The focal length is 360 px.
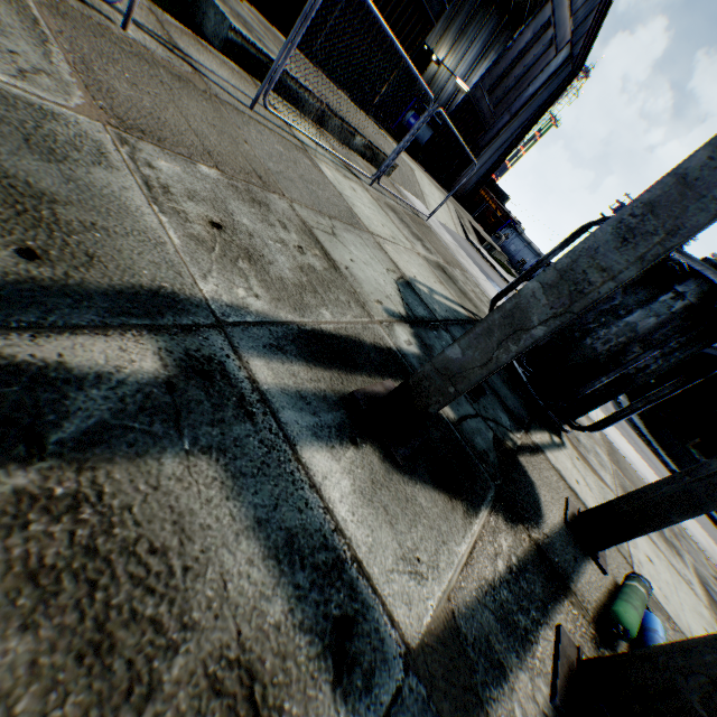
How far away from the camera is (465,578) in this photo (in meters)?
2.23

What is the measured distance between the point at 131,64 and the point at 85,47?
0.51 m

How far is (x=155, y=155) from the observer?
284cm

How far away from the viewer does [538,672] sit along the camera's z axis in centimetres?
215

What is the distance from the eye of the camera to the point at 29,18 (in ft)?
9.27

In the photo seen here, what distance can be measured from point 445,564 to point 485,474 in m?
1.32

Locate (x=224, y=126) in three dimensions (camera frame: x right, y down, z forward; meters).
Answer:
(-1.62, -2.82, 4.35)

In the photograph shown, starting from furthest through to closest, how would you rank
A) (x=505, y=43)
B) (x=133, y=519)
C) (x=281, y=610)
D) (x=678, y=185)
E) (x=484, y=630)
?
1. (x=505, y=43)
2. (x=484, y=630)
3. (x=678, y=185)
4. (x=281, y=610)
5. (x=133, y=519)

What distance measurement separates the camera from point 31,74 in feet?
7.88

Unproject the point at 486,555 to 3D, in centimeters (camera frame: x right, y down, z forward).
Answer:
(91, 139, 254)

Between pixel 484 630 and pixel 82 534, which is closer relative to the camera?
pixel 82 534

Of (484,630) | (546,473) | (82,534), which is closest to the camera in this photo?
(82,534)

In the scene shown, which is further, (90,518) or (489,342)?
(489,342)

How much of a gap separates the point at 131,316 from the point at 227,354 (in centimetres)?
50

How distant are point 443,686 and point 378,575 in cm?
54

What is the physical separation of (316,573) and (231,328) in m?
1.41

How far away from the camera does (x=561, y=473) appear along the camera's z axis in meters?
4.93

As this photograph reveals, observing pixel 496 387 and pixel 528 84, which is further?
pixel 528 84

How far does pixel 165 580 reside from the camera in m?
1.20

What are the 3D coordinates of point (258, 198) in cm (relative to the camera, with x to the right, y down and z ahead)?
(-103, -164, 368)

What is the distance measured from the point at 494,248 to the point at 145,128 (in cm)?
2639

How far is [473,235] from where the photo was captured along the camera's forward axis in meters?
23.0

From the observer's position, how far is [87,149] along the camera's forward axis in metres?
2.31
